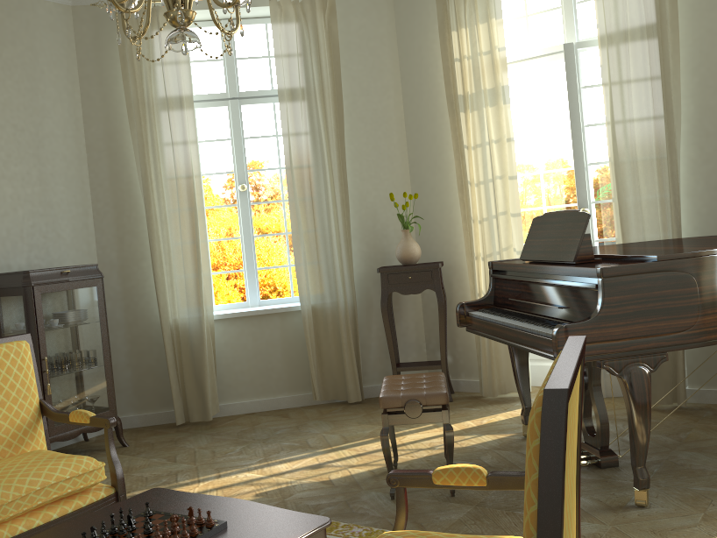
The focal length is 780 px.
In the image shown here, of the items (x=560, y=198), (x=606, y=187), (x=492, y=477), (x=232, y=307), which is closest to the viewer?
(x=492, y=477)

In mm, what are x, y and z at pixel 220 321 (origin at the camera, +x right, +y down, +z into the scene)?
(-1159, 437, 6488)

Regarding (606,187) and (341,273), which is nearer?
(606,187)

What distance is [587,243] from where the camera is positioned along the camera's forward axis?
4.08 metres

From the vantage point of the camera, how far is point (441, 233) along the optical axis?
663 cm

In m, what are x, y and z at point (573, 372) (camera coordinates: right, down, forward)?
(0.45, 0.22, 1.66)

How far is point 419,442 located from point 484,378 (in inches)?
49.5

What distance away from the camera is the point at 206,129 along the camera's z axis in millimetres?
6730

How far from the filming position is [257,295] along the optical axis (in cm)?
682

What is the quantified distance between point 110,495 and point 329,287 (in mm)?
3305

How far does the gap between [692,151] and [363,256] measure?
2.68 metres

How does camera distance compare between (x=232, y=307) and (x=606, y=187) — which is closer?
(x=606, y=187)

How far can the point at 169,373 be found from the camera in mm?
6181

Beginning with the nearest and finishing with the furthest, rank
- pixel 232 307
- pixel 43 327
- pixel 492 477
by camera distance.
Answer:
pixel 492 477
pixel 43 327
pixel 232 307

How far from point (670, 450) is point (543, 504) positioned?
134 inches

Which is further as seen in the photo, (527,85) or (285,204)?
(285,204)

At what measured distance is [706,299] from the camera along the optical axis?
3.75 metres

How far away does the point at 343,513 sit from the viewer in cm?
400

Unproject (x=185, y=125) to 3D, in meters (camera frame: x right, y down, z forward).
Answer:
(-1.39, -1.15, 6.16)

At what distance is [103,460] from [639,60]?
467 cm

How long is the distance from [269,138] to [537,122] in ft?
7.52

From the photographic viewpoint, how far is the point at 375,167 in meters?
6.70

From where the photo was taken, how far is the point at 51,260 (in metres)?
5.94
